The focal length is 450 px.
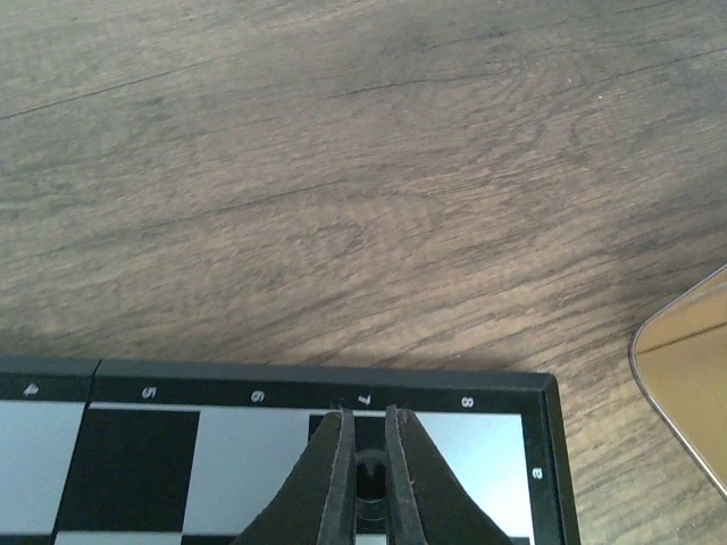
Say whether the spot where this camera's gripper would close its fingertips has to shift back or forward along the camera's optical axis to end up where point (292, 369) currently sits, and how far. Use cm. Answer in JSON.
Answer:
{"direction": "forward", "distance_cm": 4.1}

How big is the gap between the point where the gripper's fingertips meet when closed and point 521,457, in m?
0.06

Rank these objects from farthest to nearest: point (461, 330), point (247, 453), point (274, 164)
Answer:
point (274, 164) > point (461, 330) > point (247, 453)

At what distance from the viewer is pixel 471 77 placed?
0.21 meters

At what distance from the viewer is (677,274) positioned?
178mm

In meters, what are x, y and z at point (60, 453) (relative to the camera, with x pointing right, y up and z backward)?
(-0.085, -0.049, -0.122)

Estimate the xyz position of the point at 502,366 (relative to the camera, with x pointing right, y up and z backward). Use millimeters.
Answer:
(48, -32, -158)

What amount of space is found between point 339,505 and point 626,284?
0.16 m

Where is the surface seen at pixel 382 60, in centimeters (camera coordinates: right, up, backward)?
(0.7, 10.3, -21.1)

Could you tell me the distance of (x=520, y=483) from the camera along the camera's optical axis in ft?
0.42

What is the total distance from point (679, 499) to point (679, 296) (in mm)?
73

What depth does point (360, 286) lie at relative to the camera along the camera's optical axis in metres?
0.17

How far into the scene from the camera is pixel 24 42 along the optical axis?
0.20 meters

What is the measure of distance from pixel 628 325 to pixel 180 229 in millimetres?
174

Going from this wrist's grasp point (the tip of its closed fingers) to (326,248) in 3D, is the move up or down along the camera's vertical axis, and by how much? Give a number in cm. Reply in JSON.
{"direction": "up", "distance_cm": 4.5}

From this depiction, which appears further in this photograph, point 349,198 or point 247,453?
point 349,198

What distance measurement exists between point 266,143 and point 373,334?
0.09 meters

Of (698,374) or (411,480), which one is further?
(698,374)

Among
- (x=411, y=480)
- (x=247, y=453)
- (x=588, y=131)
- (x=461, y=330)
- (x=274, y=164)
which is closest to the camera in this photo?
(x=411, y=480)

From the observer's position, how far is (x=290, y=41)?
0.21 meters

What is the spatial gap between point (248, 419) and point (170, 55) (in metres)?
0.17

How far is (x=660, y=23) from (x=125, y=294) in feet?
0.96

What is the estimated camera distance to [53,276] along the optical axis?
0.517 ft

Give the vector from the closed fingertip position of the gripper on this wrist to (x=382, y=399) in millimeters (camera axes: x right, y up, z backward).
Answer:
(4, -2, -39)

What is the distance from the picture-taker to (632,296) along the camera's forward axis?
173 mm

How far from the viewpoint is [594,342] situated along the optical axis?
0.538 ft

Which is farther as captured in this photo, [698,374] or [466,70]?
[466,70]
